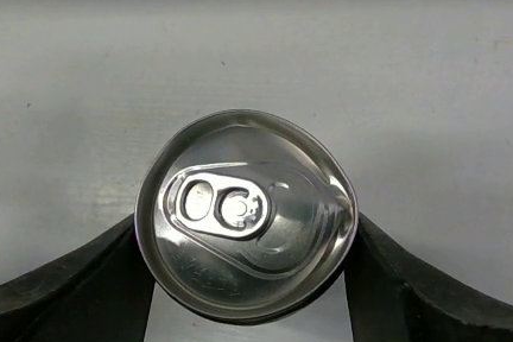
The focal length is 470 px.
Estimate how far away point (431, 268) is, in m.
0.095
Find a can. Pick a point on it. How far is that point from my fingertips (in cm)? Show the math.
Where the fingertips would meet: pixel (250, 222), depth ≈ 14.9 cm
Can: pixel (248, 207), depth ≈ 11.5 cm
Ahead = object depth − fingertip depth = 11.5 − 14.9 = -3.4 cm
Right of the fingertips ≈ 0.1 cm
Down from the fingertips ≈ -0.8 cm
Total distance = √(ahead² + right² + down²) = √((-3.4)² + 0.1² + (-0.8)²) = 3.5 cm
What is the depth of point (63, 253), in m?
0.285
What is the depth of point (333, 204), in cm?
11.7
